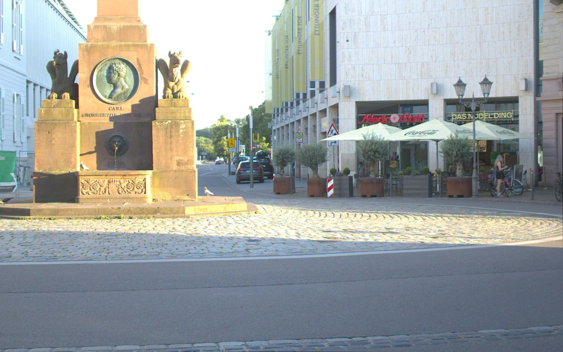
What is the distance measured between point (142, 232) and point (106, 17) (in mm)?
7610

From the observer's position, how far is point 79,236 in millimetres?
17019

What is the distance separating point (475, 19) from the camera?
1869 inches

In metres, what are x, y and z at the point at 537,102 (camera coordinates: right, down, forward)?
(11.81, -3.18, 45.98)

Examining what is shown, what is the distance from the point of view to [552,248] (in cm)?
1601

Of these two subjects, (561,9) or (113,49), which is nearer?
(113,49)

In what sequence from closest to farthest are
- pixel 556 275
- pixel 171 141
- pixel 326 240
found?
pixel 556 275 < pixel 326 240 < pixel 171 141

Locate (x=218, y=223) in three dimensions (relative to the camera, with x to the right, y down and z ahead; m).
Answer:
(-1.20, 0.99, 19.68)

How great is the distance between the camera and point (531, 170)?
4150cm

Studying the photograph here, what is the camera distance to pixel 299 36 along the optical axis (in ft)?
247

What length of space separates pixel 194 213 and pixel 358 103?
97.0ft

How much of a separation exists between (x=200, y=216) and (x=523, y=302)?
1131 cm

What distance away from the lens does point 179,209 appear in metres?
21.0

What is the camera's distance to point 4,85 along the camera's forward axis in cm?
5097

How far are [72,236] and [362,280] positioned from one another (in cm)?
680

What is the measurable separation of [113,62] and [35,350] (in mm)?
15840

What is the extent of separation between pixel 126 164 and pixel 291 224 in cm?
499

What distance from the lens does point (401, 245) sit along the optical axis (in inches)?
635

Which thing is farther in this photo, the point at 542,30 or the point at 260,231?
the point at 542,30

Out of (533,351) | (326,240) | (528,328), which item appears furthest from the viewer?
(326,240)

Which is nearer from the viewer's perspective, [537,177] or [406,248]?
[406,248]

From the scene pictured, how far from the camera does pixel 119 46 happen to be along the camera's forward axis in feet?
75.7

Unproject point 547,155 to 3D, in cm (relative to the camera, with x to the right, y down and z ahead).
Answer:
(1230, -80, 4612)
